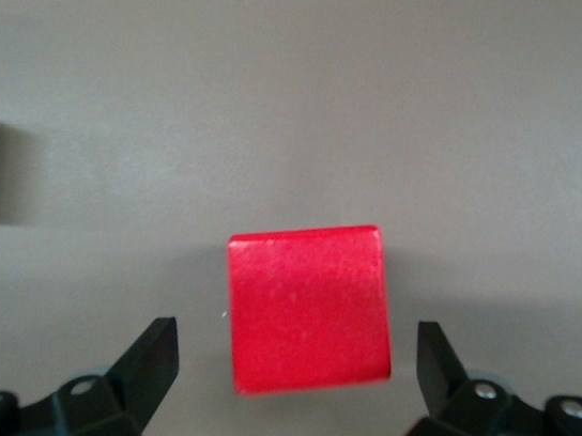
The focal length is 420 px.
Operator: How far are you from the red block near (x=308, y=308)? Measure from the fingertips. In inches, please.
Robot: 1.5
